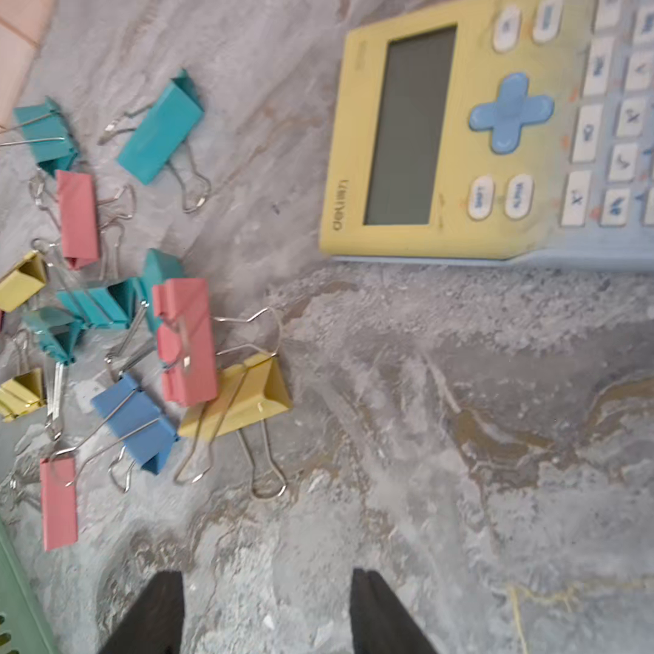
<question>how far is the yellow clip at (23, 282) in front of gripper along the direction its pointing
(in millimeters) Use a full sentence.</question>
<answer>Measured along the approach axis, the fingertips are short of the yellow clip at (23, 282) by 212 millimeters.</answer>
<question>Work out how the tool tip must move in its own frame to touch the blue binder clip at (173, 117). (in millimeters) Use a full sentence.</question>
<answer>For the tool tip to get to the blue binder clip at (173, 117), move it 50 millimeters to the left, 97 millimeters up and 170 millimeters forward.</answer>
<question>find the forward offset of the calculator from the fingertips along the approach axis
(in millimeters) Use a full sentence.</question>
<answer>The forward offset of the calculator from the gripper's fingertips along the approach axis is 60 millimeters.</answer>
<question>What forward advance puts the fingertips level with the pink clip at (185, 340) in millimeters? Use a full sentence.</question>
<answer>Depth-wise, along the approach, the pink clip at (185, 340) lies in front of the fingers by 99 millimeters.</answer>
<question>the move, not forward, that aims the claw at the calculator in millimeters? Use a full sentence.</question>
<answer>Depth aside, aligning with the calculator needs a move of 100 millimeters to the right and 89 millimeters up.</answer>
<question>Do you need to move left to be aligned with the pink clip at (185, 340)? Yes or no?</question>
<answer>yes</answer>
<question>Gripper needs to face the yellow clip at (23, 282). What's the shift across and up/down in millimeters? Use a full sentence.</question>
<answer>To face the yellow clip at (23, 282) head-on, the hand should translate 173 millimeters to the left and 6 millimeters up.</answer>
